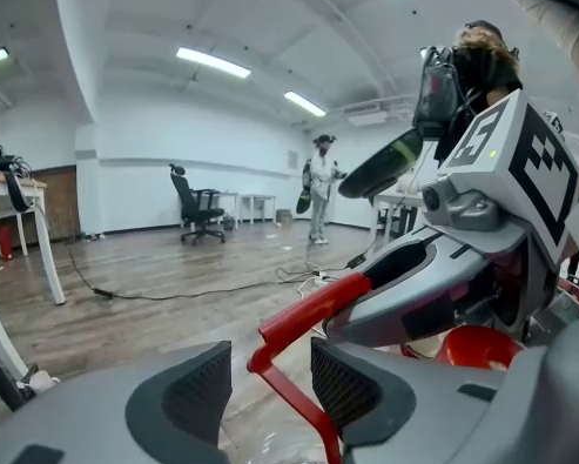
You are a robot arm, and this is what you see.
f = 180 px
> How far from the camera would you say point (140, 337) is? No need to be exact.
0.6 m.
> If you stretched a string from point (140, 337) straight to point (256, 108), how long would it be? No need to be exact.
5.5 m.
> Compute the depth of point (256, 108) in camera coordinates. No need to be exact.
4.4 m.
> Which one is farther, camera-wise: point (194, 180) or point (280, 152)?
Point (280, 152).
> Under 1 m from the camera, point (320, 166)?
No.
